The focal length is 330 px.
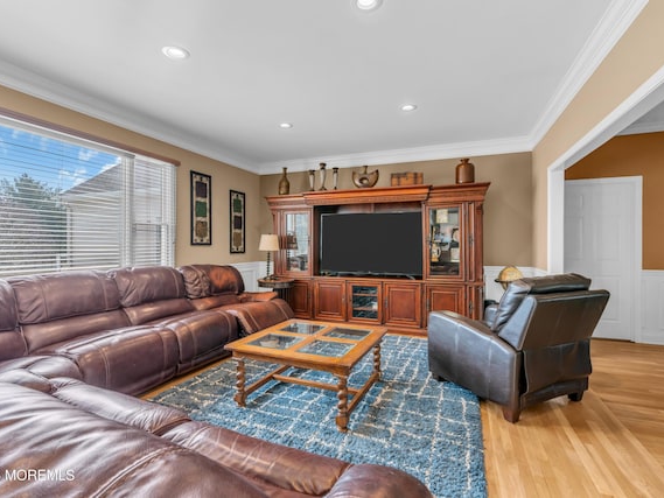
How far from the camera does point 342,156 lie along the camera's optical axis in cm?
524

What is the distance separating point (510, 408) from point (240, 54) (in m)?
3.12

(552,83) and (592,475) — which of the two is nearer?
(592,475)

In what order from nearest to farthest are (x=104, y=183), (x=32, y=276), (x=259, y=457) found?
(x=259, y=457) < (x=32, y=276) < (x=104, y=183)

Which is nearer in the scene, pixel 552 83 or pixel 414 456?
pixel 414 456

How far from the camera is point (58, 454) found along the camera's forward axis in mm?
492

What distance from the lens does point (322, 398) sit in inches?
96.5

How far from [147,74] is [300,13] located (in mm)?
1535

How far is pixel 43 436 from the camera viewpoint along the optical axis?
1.71 ft

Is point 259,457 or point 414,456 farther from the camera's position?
point 414,456

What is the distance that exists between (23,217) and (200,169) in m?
2.11

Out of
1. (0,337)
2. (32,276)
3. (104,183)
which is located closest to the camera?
(0,337)

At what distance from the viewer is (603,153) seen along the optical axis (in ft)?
13.2

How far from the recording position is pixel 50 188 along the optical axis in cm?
299

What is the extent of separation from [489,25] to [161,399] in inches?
135

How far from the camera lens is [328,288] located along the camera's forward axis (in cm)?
484

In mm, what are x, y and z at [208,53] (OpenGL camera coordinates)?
(-915, 1449, -2429)

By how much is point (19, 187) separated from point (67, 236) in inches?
21.8

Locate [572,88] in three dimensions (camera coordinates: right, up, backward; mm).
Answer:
(2004, 1341, -2742)

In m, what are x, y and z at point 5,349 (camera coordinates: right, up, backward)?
(-2.13, -0.66, -2.14)

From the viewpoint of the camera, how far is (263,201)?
5.89m

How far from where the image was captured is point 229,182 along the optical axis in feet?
16.8

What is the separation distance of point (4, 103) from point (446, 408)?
4.15m
